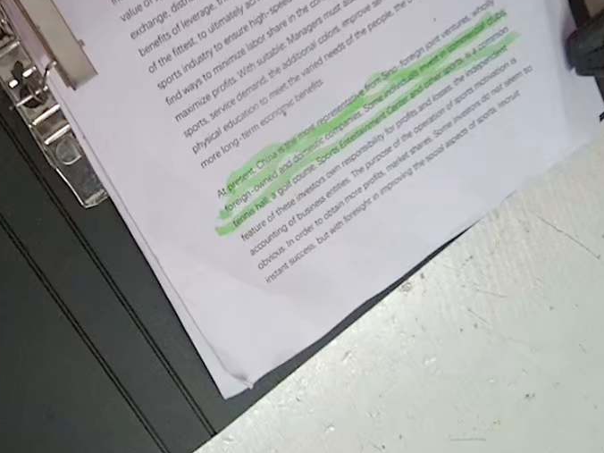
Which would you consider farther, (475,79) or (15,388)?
(475,79)

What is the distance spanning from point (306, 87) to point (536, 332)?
0.541ft

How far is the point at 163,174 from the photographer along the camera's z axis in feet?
0.733

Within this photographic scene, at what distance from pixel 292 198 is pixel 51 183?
0.096 metres

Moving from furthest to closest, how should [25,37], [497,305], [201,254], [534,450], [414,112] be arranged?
[534,450], [497,305], [414,112], [201,254], [25,37]

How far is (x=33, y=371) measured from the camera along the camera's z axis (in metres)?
0.212

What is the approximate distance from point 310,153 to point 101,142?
8.5cm

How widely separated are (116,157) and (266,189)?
62mm

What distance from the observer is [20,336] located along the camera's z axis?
0.208 meters

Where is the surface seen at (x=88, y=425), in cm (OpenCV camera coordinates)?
(-8.5, 7.4, 22.4)

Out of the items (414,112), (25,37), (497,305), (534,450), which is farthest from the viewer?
(534,450)

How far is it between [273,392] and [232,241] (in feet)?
0.219

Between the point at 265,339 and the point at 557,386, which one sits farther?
the point at 557,386

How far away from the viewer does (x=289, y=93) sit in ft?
0.795

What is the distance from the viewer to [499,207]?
298mm

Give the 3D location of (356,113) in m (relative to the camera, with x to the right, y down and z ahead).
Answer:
(0.020, -0.043, 0.257)

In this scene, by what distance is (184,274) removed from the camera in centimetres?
23.3

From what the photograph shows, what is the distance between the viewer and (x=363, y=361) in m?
0.278

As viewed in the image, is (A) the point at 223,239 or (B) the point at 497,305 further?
(B) the point at 497,305

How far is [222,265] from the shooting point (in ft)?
0.785

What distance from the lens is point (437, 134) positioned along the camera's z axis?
0.900ft

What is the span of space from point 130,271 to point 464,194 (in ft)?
0.493

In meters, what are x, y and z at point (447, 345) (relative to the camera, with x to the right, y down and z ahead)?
(0.063, 0.052, 0.297)
